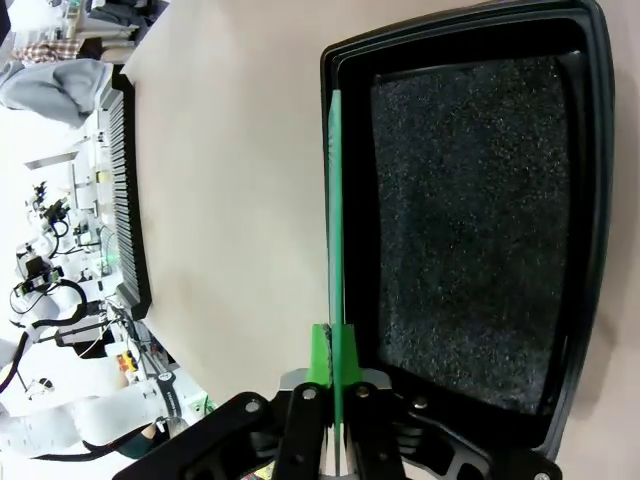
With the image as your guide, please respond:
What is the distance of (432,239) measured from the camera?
165 mm

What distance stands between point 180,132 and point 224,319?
0.233 meters

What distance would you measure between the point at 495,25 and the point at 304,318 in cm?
23.2

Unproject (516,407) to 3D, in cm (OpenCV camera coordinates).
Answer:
(9.2, 7.5, 14.0)

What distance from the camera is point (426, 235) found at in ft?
0.550

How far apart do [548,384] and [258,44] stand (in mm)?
301

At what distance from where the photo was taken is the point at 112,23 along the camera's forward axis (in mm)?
3001

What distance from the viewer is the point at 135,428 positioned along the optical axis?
73.6 centimetres

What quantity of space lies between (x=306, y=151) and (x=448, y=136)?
4.43 inches

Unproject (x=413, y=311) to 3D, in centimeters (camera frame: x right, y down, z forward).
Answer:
(4.8, 3.3, 18.1)

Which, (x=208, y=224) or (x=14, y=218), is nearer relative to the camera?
(x=208, y=224)

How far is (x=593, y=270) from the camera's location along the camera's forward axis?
10.0cm

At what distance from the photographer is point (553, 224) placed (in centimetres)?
12.0

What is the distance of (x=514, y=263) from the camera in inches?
5.33

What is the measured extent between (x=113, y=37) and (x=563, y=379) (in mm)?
4738

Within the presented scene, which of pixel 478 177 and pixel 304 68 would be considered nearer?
pixel 478 177

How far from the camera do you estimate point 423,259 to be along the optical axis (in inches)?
6.74

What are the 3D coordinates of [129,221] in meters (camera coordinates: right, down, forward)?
(-0.365, -0.050, 0.616)

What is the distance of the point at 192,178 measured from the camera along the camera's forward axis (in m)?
0.397

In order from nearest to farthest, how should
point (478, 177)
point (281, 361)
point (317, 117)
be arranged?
point (478, 177)
point (317, 117)
point (281, 361)

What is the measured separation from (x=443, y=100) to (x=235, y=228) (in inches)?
9.33

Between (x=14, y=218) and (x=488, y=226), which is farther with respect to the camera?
(x=14, y=218)

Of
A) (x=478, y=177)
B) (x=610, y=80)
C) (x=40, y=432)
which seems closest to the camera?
(x=610, y=80)
